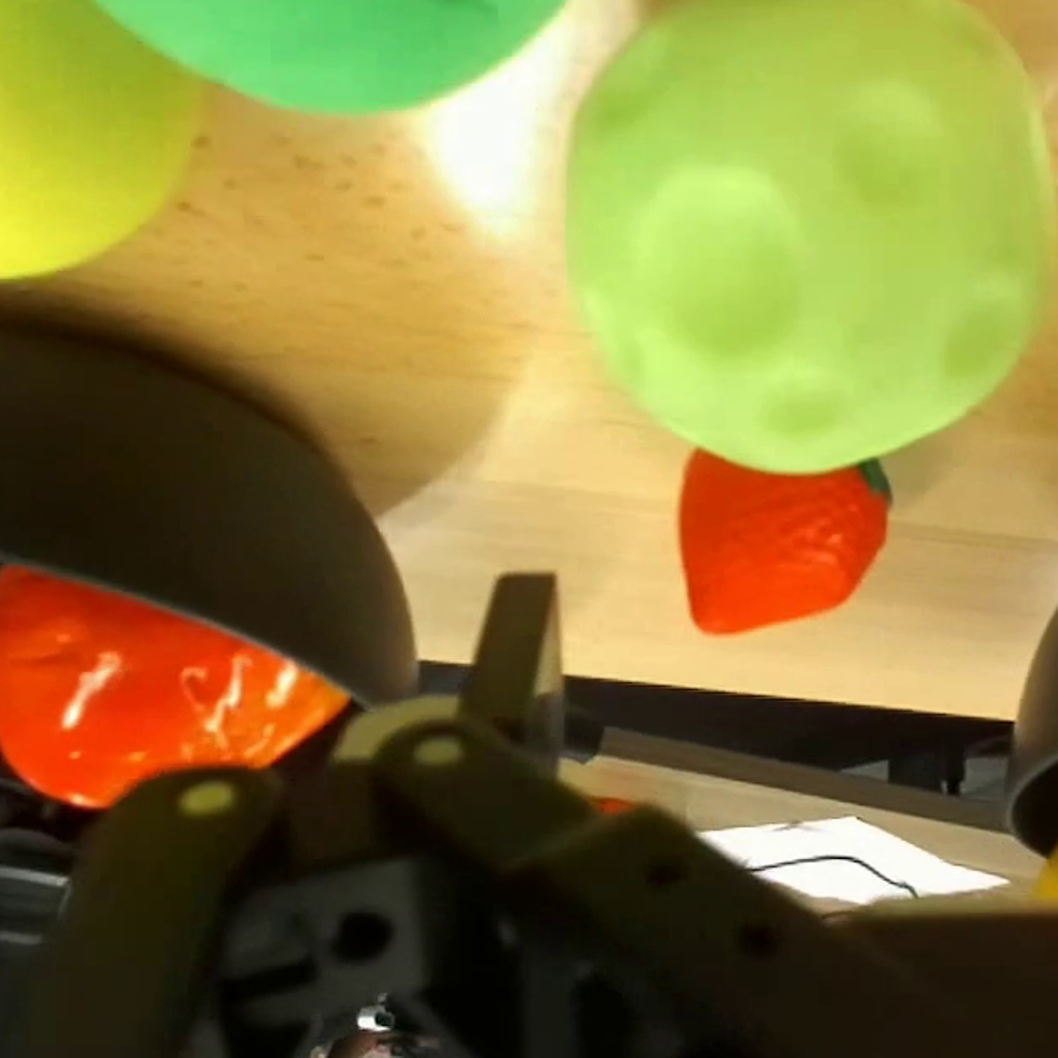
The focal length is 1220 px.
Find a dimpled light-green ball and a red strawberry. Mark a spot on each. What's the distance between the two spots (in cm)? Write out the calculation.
Dimpled light-green ball: at (808, 218), depth ≈ 13.2 cm
Red strawberry: at (783, 540), depth ≈ 23.3 cm
Difference across the image ≈ 3.4 cm
Depth difference = 23.3 - 13.2 = 10.1 cm
Straight-line distance = √(difference across the image² + depth difference²) = √(3.4² + 10.1²) = 10.7 cm
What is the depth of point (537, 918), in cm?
9.1
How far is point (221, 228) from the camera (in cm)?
22.0
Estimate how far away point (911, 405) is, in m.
0.148
